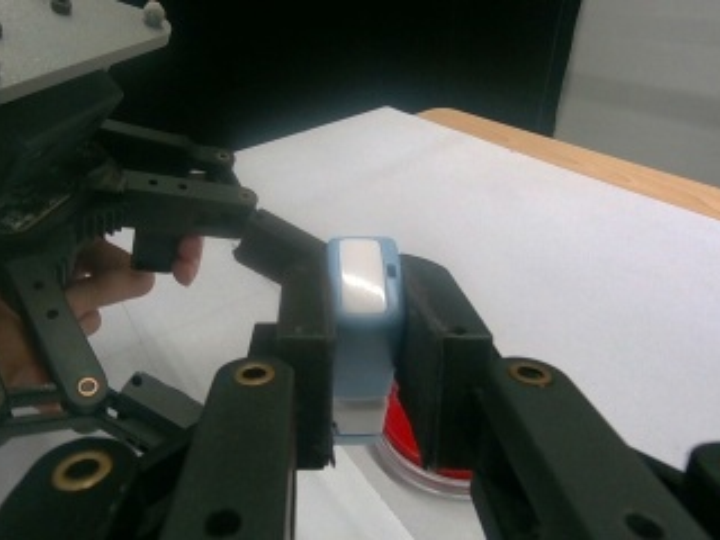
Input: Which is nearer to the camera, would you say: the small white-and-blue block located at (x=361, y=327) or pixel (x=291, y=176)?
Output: The small white-and-blue block located at (x=361, y=327).
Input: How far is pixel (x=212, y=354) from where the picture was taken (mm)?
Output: 282 mm.
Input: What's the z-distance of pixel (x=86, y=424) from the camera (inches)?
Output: 4.7 in.
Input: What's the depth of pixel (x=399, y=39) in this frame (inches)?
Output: 38.6 in.
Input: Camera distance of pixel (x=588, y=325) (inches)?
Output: 11.6 in.
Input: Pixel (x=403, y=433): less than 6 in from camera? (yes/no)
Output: No.
